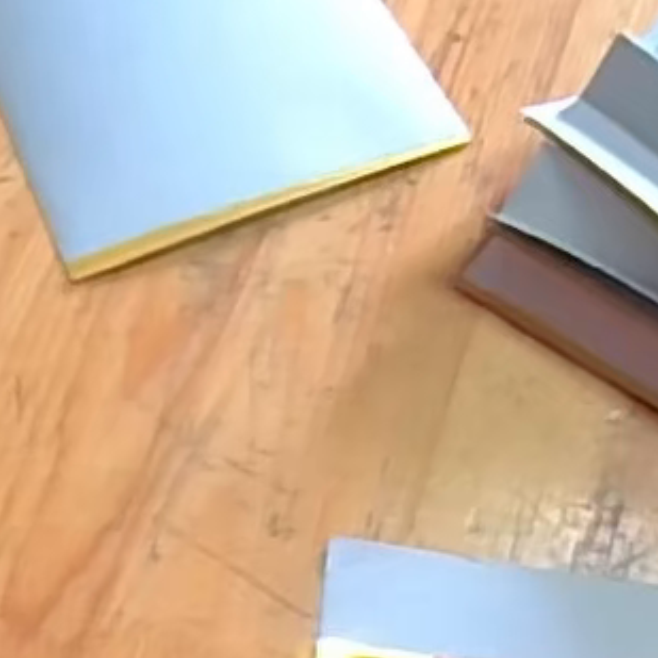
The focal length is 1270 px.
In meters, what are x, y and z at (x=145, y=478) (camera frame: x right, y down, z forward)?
(-0.043, 0.035, 0.297)

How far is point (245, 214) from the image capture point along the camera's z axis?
1.105 feet

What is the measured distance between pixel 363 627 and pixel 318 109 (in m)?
0.148

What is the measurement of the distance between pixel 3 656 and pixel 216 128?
15.5cm

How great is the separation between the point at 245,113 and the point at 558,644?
16.4 cm

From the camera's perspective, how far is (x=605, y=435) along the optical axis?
31.4 cm

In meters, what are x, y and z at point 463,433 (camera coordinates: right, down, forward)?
(0.032, 0.025, 0.311)

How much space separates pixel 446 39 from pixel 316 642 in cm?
18.3

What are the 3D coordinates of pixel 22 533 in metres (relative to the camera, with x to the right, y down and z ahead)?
(-0.071, 0.047, 0.286)

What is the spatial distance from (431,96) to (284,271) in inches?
2.81

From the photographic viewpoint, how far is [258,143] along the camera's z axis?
350mm

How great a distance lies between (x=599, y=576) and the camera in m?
0.296

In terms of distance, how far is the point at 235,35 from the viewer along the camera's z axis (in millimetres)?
366

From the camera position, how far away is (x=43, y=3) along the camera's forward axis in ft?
1.192

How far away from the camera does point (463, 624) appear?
288mm

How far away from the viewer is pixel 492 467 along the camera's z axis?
30.7 cm

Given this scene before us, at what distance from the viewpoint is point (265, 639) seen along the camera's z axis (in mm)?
280

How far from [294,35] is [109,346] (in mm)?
113
